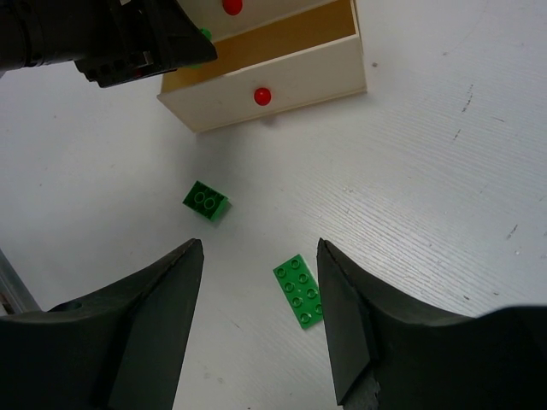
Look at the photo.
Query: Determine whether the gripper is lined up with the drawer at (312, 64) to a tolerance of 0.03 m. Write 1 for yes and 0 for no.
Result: 0
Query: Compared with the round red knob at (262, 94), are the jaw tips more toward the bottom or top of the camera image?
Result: The jaw tips are nearer the bottom of the camera image than the round red knob at (262, 94).
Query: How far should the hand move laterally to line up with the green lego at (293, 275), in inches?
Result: It comes to 1.0 in right.
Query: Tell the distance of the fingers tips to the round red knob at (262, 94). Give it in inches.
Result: That's about 10.2 in.
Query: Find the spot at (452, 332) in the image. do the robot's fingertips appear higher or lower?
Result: The robot's fingertips are higher in the image.
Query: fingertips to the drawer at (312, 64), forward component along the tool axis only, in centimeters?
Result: About 24.3 cm.
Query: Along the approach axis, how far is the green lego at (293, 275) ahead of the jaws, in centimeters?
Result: 7.6 cm in the pointing direction.
